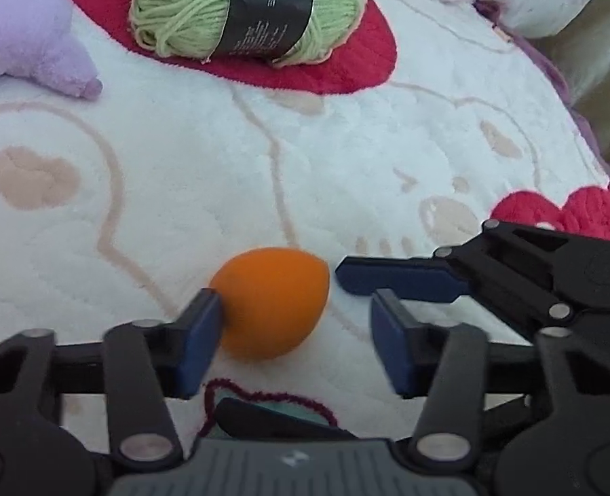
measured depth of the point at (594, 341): 0.139m
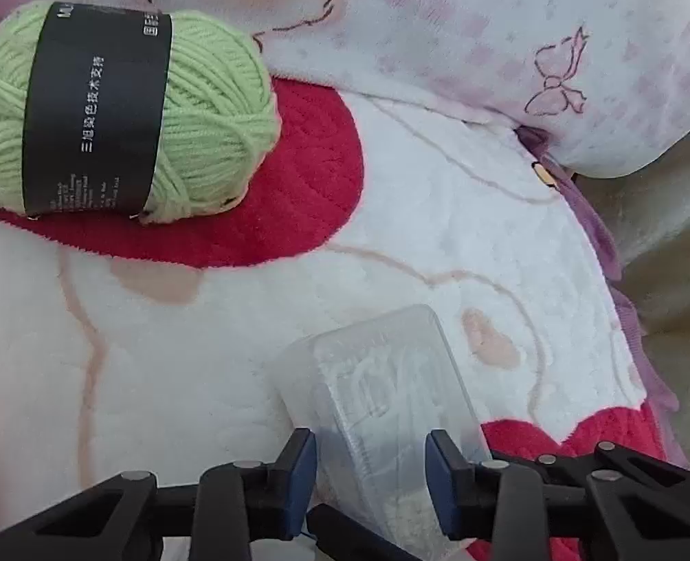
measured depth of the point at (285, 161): 0.233m
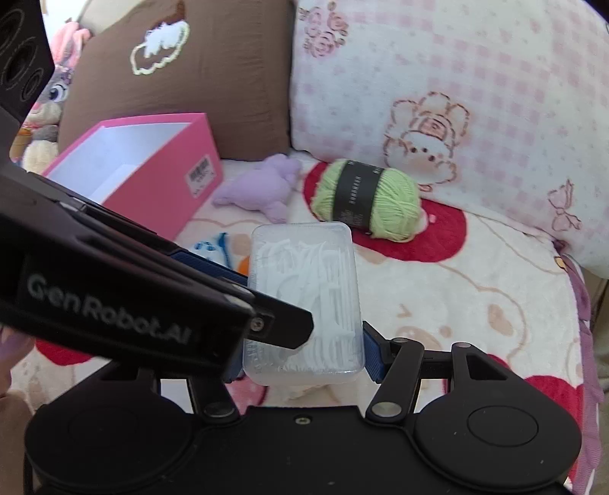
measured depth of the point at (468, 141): 0.271m
